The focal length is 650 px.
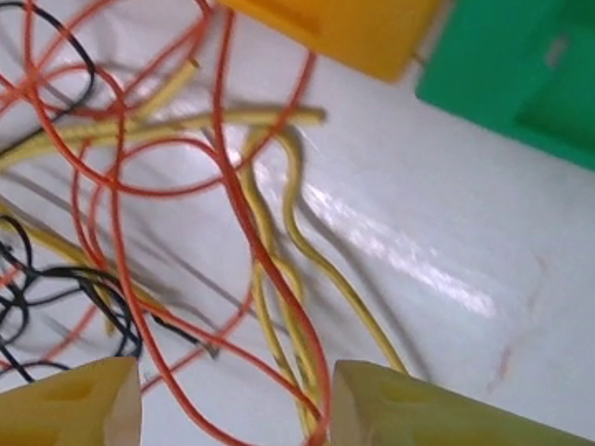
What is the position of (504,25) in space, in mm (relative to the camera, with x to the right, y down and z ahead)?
(26, -24, 81)

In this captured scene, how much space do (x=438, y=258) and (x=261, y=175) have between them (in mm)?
46

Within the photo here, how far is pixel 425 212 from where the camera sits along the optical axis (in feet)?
0.499

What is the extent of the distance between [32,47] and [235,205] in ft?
0.227

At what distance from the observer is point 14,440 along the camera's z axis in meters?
0.072

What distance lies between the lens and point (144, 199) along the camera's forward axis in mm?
171

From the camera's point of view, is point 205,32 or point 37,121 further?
point 37,121

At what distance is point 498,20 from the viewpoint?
81mm

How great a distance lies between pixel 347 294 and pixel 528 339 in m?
0.042

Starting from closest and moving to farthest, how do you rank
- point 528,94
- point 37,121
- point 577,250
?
point 528,94 → point 577,250 → point 37,121

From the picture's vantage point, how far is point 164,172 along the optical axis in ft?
0.546

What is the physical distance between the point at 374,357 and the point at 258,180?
54 mm

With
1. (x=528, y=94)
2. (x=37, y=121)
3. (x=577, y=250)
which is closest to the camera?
(x=528, y=94)

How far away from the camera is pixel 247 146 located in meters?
0.157

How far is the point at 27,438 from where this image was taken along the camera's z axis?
0.234 feet

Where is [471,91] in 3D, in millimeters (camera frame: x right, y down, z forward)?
(26, -20, 98)

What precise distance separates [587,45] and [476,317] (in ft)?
0.282

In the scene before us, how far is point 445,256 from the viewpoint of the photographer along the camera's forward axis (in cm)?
15.5

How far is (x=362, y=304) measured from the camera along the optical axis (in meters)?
0.163

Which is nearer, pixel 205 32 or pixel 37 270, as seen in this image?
pixel 205 32

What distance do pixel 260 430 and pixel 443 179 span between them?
9.2 cm

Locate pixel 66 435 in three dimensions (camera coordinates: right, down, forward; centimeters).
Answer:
(-2.5, 2.3, 6.9)

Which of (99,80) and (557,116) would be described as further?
(99,80)
